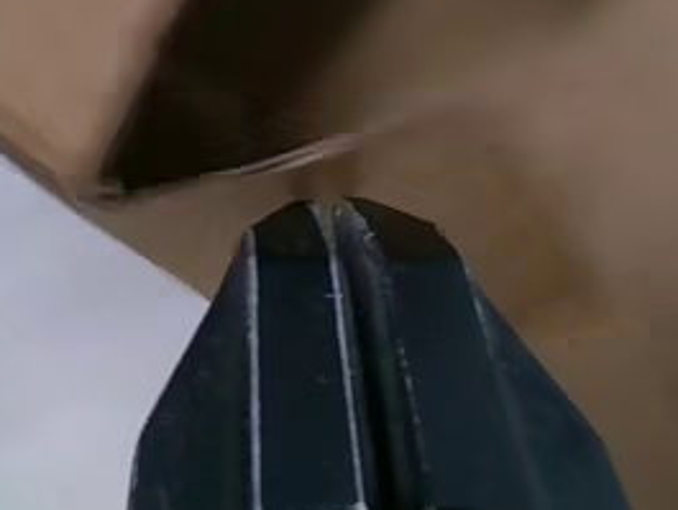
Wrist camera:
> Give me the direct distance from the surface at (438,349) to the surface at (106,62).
4.6 centimetres
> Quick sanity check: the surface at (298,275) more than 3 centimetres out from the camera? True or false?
true
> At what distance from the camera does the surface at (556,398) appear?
7.2 centimetres, roughly.
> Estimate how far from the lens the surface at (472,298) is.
7.7 centimetres, roughly.
